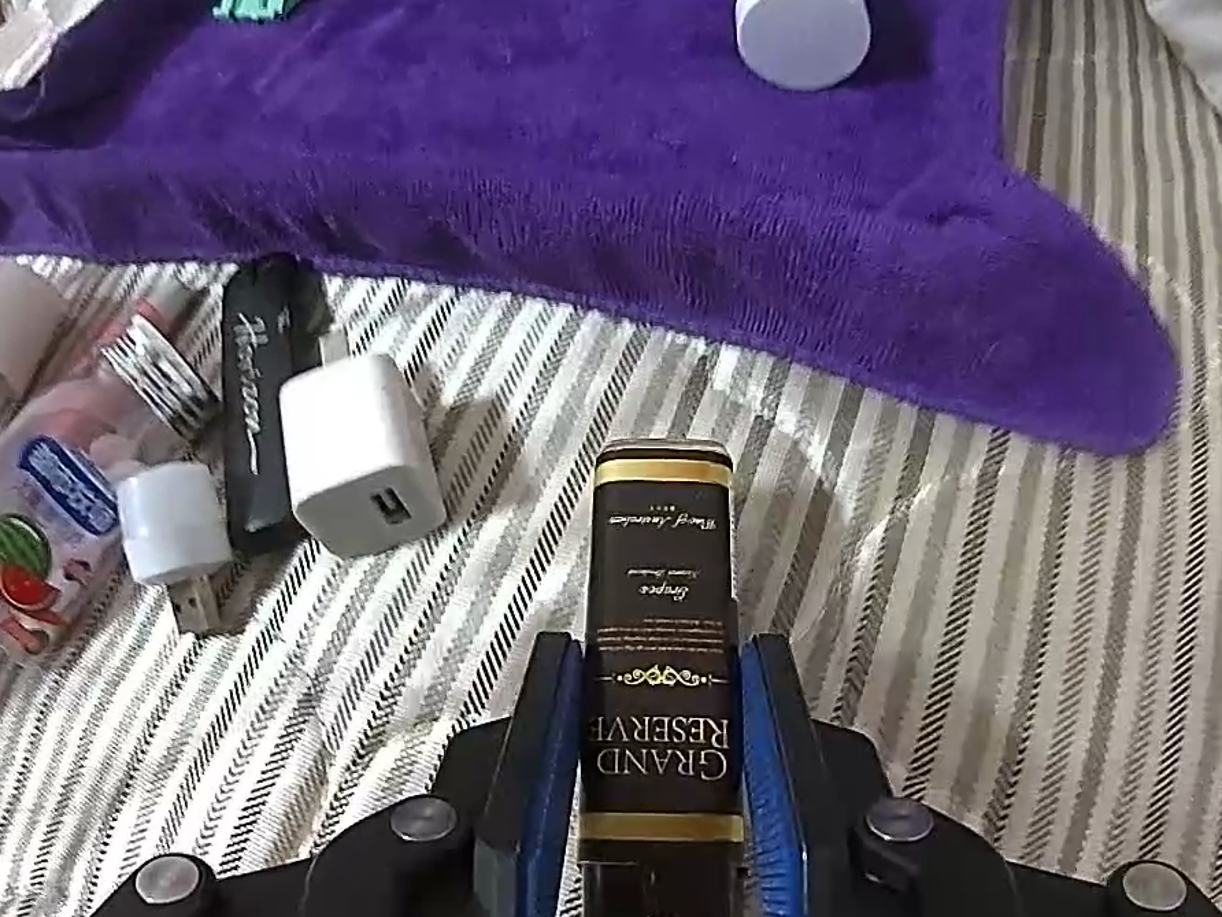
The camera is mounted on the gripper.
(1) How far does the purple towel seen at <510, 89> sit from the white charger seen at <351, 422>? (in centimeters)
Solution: 12.8 cm.
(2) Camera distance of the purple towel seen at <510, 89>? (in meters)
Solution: 0.229 m.
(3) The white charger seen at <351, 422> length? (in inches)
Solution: 1.5 in.
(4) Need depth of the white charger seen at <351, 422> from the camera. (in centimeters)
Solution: 15.0 cm.
